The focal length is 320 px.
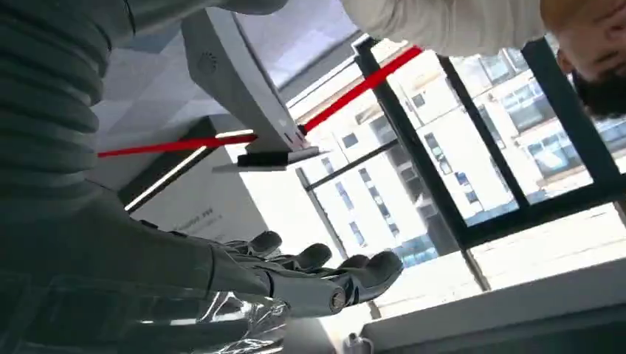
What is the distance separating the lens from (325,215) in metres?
4.330

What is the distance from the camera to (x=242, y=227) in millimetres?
3635

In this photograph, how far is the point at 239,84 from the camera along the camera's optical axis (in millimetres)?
1222

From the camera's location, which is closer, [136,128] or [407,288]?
[136,128]

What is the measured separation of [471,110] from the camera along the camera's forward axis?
3122 mm

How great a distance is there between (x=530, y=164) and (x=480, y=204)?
1.966 ft

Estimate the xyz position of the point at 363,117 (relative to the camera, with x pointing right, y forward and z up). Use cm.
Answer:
(59.4, 380.5, 73.5)

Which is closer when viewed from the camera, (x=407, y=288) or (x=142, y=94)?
(x=142, y=94)

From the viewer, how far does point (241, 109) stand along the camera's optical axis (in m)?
1.243

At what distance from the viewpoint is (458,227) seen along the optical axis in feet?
11.073

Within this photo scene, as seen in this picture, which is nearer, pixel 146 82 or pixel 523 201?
pixel 146 82

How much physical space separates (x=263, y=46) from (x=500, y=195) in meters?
2.664

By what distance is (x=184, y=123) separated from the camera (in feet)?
10.856

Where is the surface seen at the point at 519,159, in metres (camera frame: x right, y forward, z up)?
(1.975, 3.043, 0.189)

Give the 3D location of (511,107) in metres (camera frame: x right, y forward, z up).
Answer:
(1.858, 2.968, 0.676)

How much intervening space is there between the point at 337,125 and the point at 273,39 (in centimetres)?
165.5

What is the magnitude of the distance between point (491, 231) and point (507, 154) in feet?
2.629

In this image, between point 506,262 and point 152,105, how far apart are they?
3.775 m

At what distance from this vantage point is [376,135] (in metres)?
3.780

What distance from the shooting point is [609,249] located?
2973 millimetres

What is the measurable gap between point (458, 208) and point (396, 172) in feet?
2.575
